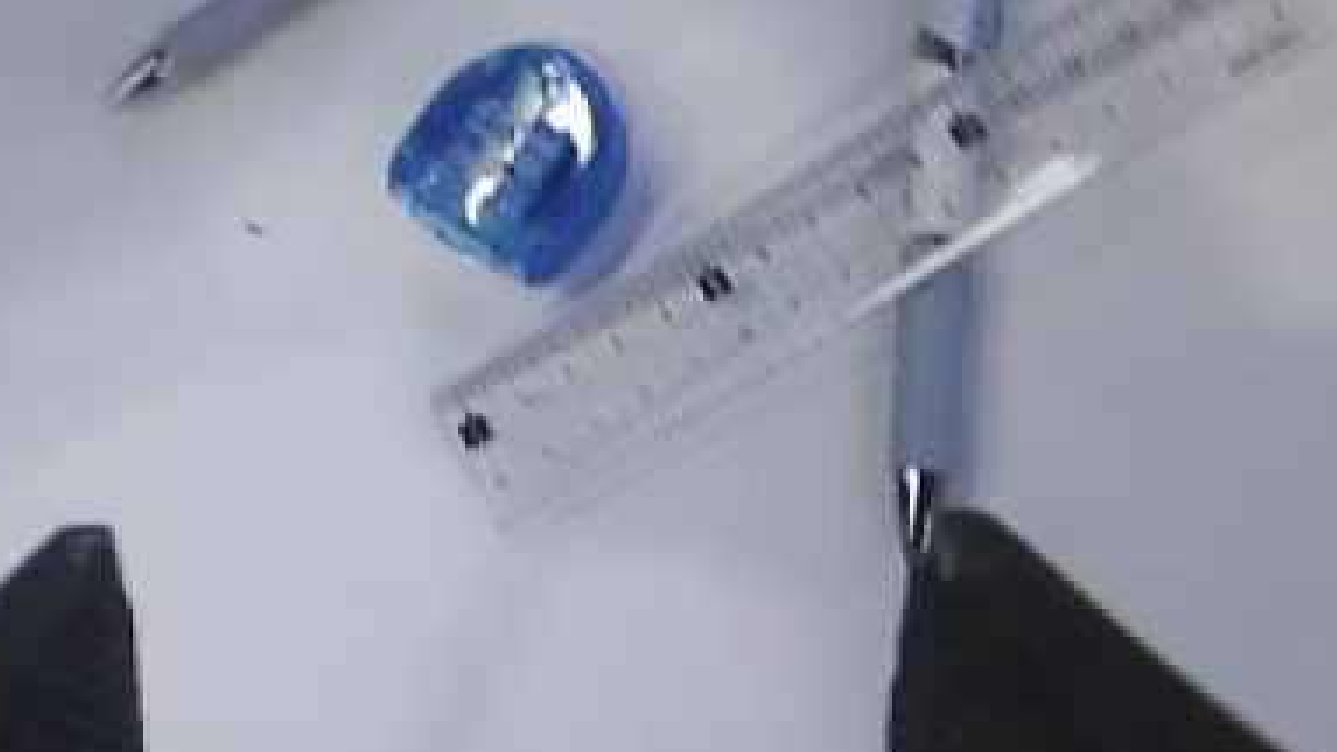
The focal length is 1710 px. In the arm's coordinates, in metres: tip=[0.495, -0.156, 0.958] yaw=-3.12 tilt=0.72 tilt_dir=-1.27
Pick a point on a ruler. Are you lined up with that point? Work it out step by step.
Ruler: at (579, 410)
Spot straight below the gripper: (731, 613)
Gap right in the picture ≈ -0.024 m
Gap up in the picture ≈ 0.035 m
Picture right, in the arm's axes = (cos(yaw), sin(yaw)) = (cos(-3.12), sin(-3.12)) = (-1.000, -0.022)
Picture up, in the arm's axes = (-sin(yaw), cos(yaw)) = (0.022, -1.000)
Move = gap right × picture right + gap up × picture up = -0.024 × (-1.000, -0.022) + 0.035 × (0.022, -1.000) = (0.025, -0.034) m
Target = tip + move = (0.495, -0.156) + (0.025, -0.034) = (0.520, -0.190) m
Length of the move = √(0.025² + (-0.034)²) = 0.042 m
Lined up (within 0.02 m)? 0.042 ≥ 0.02, so no
